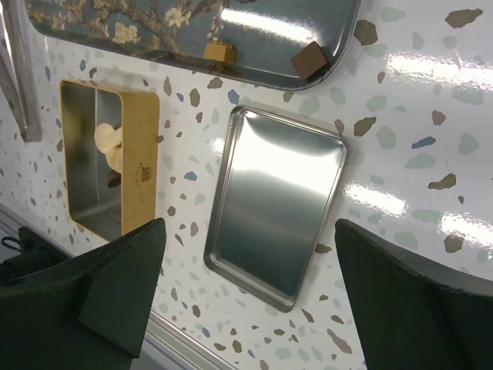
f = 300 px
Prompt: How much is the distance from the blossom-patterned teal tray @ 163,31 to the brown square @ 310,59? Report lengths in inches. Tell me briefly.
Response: Approximately 6.9 in.

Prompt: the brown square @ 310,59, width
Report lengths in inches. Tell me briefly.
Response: Probably around 0.9 in.

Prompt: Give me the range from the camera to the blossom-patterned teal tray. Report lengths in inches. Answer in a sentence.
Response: That's 12.5 in.

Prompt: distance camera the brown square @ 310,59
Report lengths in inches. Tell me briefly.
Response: Roughly 9.2 in from the viewpoint.

